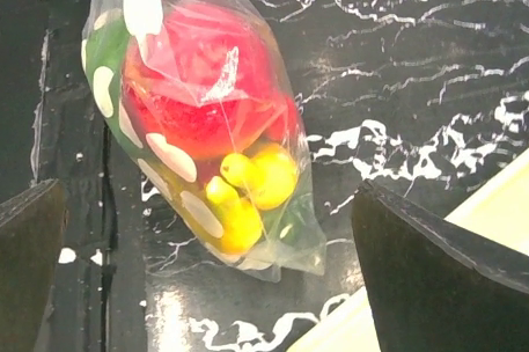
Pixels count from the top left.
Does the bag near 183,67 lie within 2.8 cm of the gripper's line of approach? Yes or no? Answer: Yes.
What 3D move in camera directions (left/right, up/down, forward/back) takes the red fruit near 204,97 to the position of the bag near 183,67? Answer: 0.8 cm left / 1.2 cm up / 0.1 cm back.
